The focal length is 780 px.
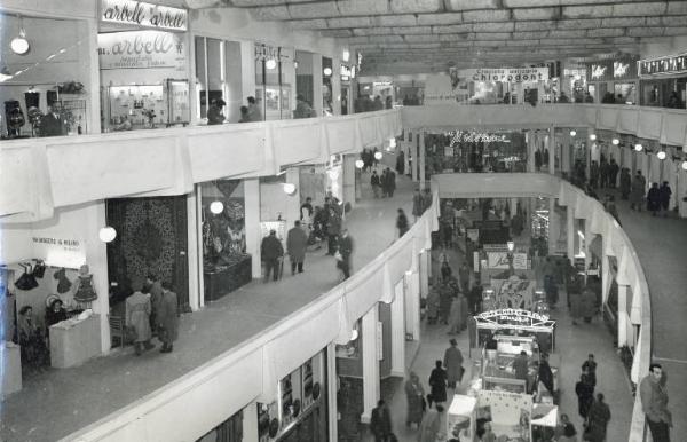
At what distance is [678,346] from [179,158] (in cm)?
1066

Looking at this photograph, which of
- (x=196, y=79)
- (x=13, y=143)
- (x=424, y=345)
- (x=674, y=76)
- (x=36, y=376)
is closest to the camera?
(x=13, y=143)

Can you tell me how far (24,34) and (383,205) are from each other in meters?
20.5

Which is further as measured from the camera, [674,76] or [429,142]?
[429,142]

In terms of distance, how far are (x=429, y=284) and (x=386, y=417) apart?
56.3 ft

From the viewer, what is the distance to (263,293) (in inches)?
754

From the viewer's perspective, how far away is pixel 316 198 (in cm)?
2812

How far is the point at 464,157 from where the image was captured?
44.2 metres

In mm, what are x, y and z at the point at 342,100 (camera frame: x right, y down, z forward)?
(-26, -5472, 35469)

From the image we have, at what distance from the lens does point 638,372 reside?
1452 cm

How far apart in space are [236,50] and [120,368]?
10839 mm

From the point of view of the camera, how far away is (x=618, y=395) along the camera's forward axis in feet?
69.7

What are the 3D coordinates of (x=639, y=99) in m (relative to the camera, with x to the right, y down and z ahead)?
(14.69, -6.05, 38.88)

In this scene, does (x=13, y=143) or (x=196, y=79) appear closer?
(x=13, y=143)

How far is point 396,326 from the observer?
23.6 m

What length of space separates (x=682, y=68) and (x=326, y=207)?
13600 mm

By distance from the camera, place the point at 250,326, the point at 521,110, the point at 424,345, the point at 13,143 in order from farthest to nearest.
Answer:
the point at 521,110 → the point at 424,345 → the point at 250,326 → the point at 13,143

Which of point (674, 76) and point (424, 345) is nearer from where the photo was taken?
point (424, 345)

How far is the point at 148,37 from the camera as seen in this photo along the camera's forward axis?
64.5 ft

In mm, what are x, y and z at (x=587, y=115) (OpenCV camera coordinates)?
(12088, -5237, 38719)

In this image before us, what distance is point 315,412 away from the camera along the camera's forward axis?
17406 mm

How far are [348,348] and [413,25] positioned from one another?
33.9 ft

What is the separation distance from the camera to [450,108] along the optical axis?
1636 inches
